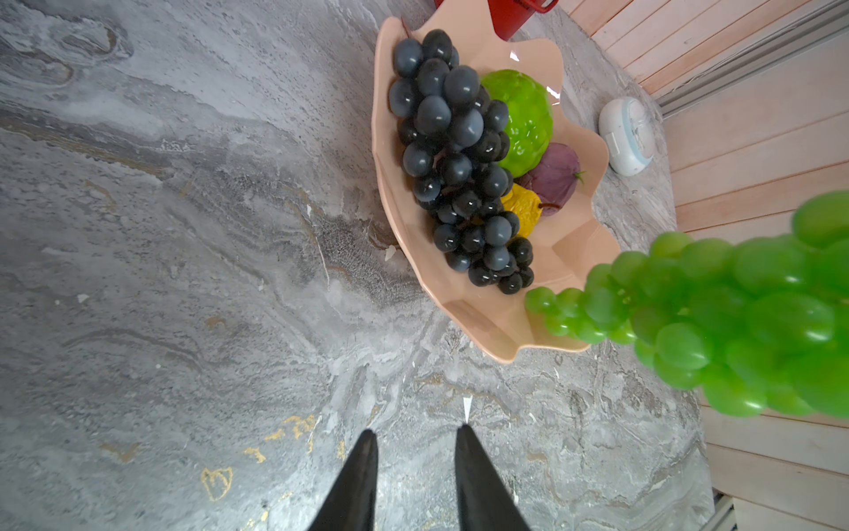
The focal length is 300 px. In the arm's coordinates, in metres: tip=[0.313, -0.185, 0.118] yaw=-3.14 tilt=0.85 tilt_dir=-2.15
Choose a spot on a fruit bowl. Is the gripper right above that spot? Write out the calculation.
Fruit bowl: at (573, 244)
Spot straight below the gripper: (319, 396)
Error right in the image ≈ 0.217 m
Error up in the image ≈ 0.114 m
Image right, in the arm's axes = (cos(yaw), sin(yaw)) = (cos(-3.14), sin(-3.14)) = (-1.000, -0.002)
Image up, in the arm's axes = (-sin(yaw), cos(yaw)) = (0.002, -1.000)
Move = error right × image right + error up × image up = 0.217 × (-1.000, -0.002) + 0.114 × (0.002, -1.000) = (-0.217, -0.114) m
New position = tip + move = (0.313, -0.185) + (-0.217, -0.114) = (0.096, -0.299) m
Distance to move = √((-0.217)² + (-0.114)²) = 0.245 m
Lined up (within 0.02 m)? 0.245 ≥ 0.02, so no
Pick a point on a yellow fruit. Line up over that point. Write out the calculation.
Yellow fruit: at (520, 202)
Spot straight below the gripper: (319, 396)
Error right in the image ≈ 0.122 m
Error up in the image ≈ 0.125 m
Image right, in the arm's axes = (cos(yaw), sin(yaw)) = (cos(-3.14), sin(-3.14)) = (-1.000, -0.002)
Image up, in the arm's axes = (-sin(yaw), cos(yaw)) = (0.002, -1.000)
Move = error right × image right + error up × image up = 0.122 × (-1.000, -0.002) + 0.125 × (0.002, -1.000) = (-0.122, -0.125) m
New position = tip + move = (0.313, -0.185) + (-0.122, -0.125) = (0.191, -0.310) m
Distance to move = √((-0.122)² + (-0.125)²) = 0.175 m
Lined up before the move (within 0.02 m)? 0.175 ≥ 0.02, so no
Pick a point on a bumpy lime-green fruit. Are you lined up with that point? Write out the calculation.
Bumpy lime-green fruit: at (511, 87)
Spot straight below the gripper: (319, 396)
Error right in the image ≈ 0.097 m
Error up in the image ≈ 0.192 m
Image right, in the arm's axes = (cos(yaw), sin(yaw)) = (cos(-3.14), sin(-3.14)) = (-1.000, -0.002)
Image up, in the arm's axes = (-sin(yaw), cos(yaw)) = (0.002, -1.000)
Move = error right × image right + error up × image up = 0.097 × (-1.000, -0.002) + 0.192 × (0.002, -1.000) = (-0.097, -0.192) m
New position = tip + move = (0.313, -0.185) + (-0.097, -0.192) = (0.216, -0.377) m
Distance to move = √((-0.097)² + (-0.192)²) = 0.215 m
Lined up (within 0.02 m)? 0.215 ≥ 0.02, so no
